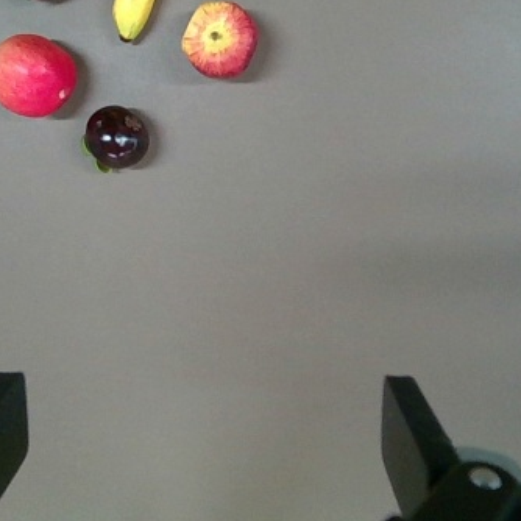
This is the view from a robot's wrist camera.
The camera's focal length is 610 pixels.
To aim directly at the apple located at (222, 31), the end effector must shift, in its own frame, up.
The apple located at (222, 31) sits 41.2 cm from the gripper's fingertips.
